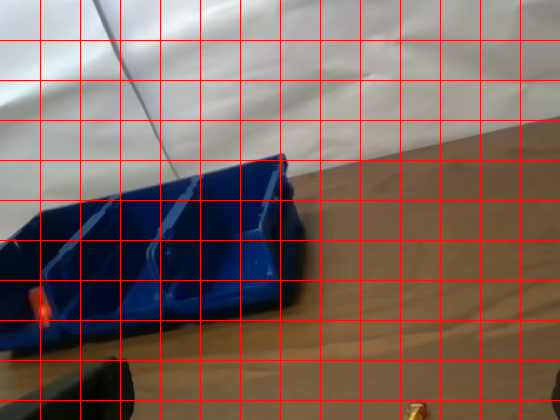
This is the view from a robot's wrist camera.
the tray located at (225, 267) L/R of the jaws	left
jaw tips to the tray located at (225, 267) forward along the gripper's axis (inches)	12.3
